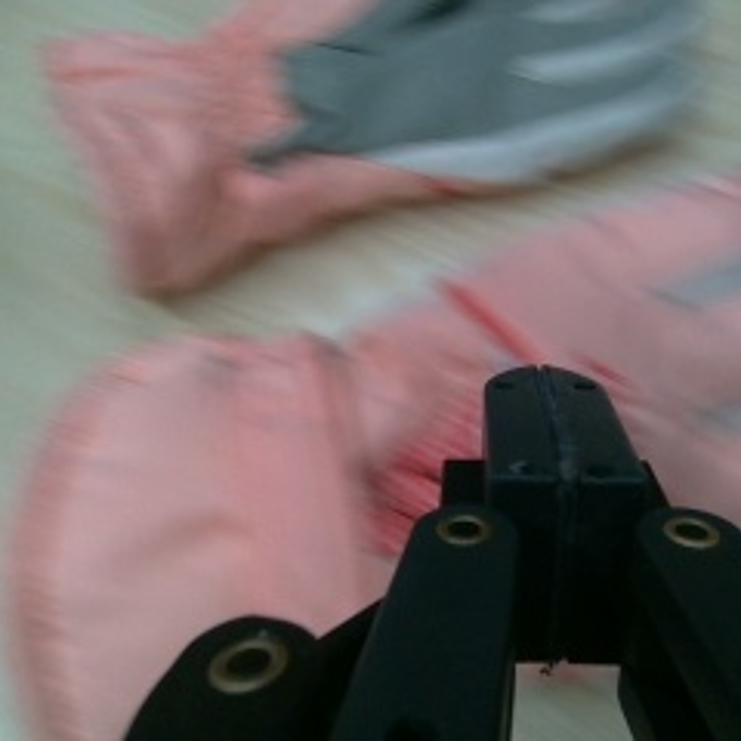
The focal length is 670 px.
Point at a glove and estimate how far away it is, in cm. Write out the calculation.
Location: (375, 131)
Opposite edges: (94, 172), (683, 44)
Apparent size = √((683 − 94)² + (172 − 44)²) = 603 px
True size ≈ 20.4 cm
Distance from the camera = focal length × true size ÷ apparent size = 670 × 20.4 ÷ 603 = 22.7 cm
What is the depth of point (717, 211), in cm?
19.1
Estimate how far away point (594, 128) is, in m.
0.227
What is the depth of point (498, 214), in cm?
22.1
